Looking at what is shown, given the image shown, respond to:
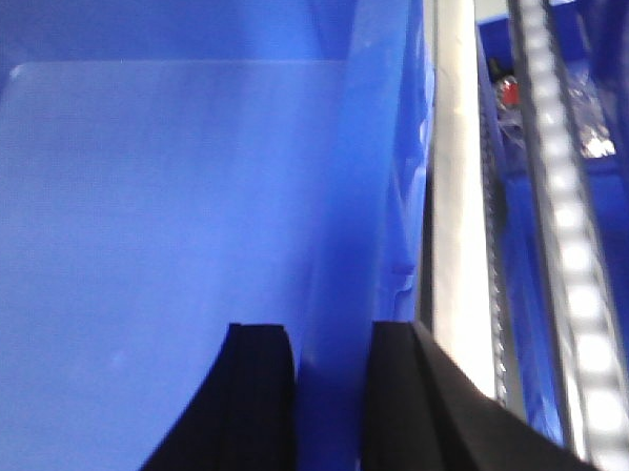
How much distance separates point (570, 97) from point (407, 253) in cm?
27.5

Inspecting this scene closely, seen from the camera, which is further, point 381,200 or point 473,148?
point 473,148

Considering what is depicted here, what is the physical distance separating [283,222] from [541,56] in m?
0.342

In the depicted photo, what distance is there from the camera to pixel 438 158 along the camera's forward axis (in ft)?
1.254

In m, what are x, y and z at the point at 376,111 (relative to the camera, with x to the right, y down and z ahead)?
(0.015, -0.031, 0.128)

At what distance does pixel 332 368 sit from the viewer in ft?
0.340

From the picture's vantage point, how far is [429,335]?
0.351ft

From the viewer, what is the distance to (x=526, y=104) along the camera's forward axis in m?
0.464

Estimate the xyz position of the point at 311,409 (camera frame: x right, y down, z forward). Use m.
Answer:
(-0.001, 0.034, 0.101)

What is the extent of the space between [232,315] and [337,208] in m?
0.175

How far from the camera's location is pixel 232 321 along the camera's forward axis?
0.913 feet

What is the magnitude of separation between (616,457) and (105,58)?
0.407 metres

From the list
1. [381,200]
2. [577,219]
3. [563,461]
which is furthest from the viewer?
[577,219]

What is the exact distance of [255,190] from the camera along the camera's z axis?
305mm

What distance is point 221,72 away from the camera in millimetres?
331

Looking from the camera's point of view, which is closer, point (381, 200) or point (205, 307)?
point (381, 200)

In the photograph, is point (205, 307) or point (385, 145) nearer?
point (385, 145)

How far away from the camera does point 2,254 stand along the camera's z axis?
32.2 cm

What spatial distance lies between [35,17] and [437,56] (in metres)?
0.313

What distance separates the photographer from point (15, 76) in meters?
0.381

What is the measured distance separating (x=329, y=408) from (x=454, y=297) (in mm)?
240

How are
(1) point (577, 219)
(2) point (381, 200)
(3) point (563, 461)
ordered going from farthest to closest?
1. (1) point (577, 219)
2. (2) point (381, 200)
3. (3) point (563, 461)

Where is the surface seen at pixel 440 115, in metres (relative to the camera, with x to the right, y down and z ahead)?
(0.099, -0.095, 0.401)
